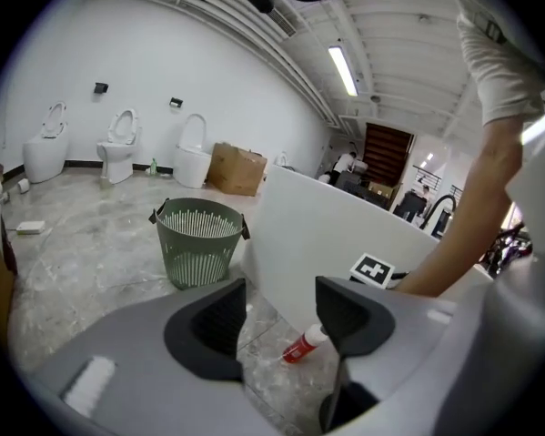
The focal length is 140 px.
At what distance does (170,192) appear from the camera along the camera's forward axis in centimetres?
124.8

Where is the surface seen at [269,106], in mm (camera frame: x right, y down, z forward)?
(-70, -2228, 2244)

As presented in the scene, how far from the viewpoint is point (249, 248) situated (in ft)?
2.155

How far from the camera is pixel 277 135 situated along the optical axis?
9.050ft

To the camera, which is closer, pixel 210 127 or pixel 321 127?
pixel 210 127

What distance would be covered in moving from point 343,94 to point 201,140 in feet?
10.794

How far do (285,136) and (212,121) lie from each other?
1.730 metres

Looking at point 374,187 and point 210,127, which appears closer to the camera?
point 210,127

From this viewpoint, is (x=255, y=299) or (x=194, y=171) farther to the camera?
(x=194, y=171)

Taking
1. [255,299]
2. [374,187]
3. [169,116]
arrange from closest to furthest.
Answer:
1. [255,299]
2. [169,116]
3. [374,187]

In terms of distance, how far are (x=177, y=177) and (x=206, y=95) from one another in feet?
4.351

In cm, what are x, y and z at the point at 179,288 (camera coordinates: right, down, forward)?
(-38.0, 29.3, 46.8)

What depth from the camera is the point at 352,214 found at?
0.336m

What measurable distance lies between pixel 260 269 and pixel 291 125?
337.0 cm

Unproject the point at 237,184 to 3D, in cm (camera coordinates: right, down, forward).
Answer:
(-49.1, -47.5, 187.0)

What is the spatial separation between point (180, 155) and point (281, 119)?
7.347 feet

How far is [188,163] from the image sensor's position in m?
1.464

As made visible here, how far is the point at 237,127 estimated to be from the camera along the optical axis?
2109 millimetres

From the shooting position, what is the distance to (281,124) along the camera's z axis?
2661 millimetres

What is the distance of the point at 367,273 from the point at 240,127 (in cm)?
269.4

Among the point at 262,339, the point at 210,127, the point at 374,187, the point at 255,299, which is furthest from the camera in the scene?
the point at 374,187

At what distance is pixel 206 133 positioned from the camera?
1738 mm

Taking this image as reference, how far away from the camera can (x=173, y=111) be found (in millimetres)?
1341
